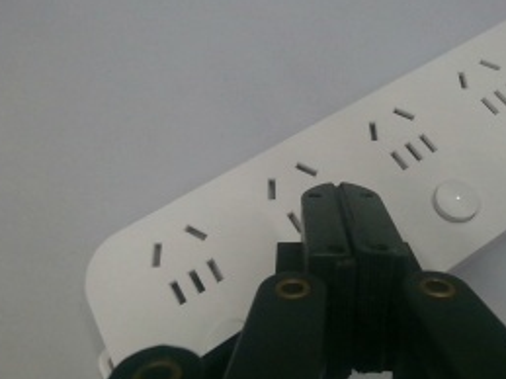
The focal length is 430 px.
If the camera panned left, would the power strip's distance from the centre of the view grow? yes
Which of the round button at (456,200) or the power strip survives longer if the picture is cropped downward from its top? the round button
